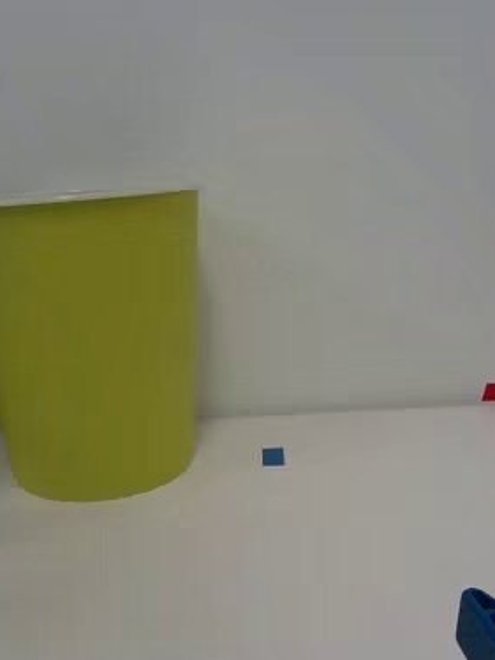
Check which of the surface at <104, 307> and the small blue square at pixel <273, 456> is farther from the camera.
The small blue square at pixel <273, 456>
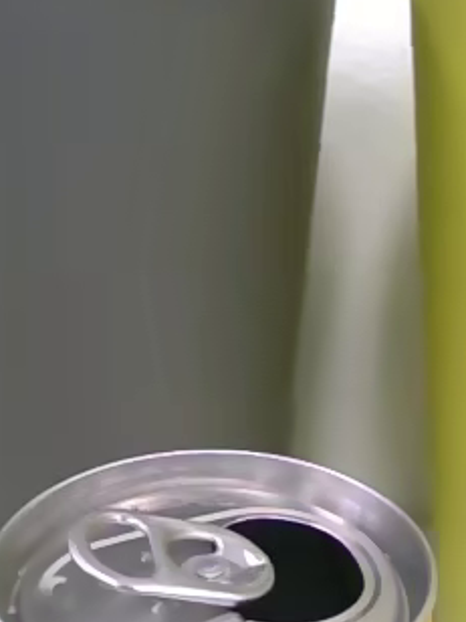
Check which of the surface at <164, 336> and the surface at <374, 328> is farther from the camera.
The surface at <374, 328>
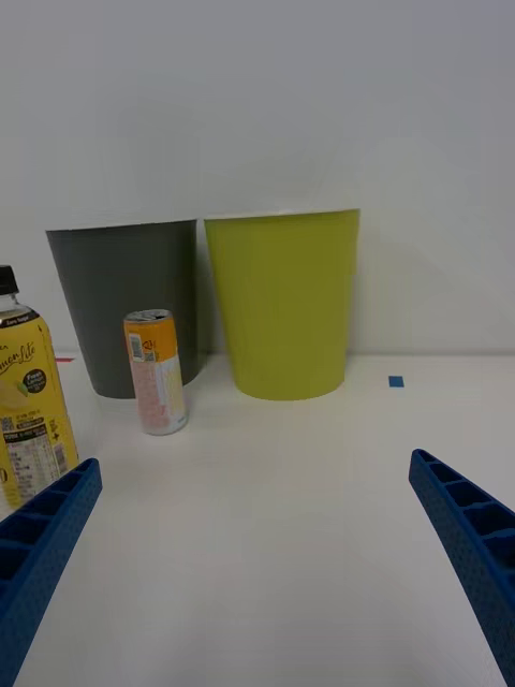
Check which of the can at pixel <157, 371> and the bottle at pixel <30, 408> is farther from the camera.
The can
